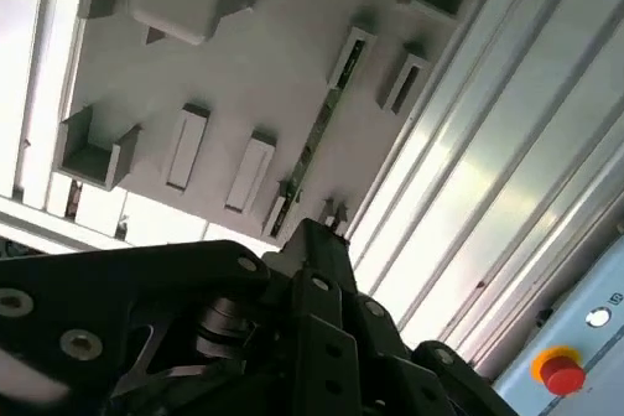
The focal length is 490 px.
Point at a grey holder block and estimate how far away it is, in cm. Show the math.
Location: (92, 164)
Opposite edges: (58, 133), (131, 161)
Apparent size = sqrt((131 - 58)**2 + (161 - 133)**2) = 78 px
True size ~ 4.6 cm
Distance = focal length * true size / apparent size = 490 * 4.6 / 78 = 28.9 cm
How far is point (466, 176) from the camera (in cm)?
34.3
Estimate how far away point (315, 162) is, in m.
0.34
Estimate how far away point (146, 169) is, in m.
0.34
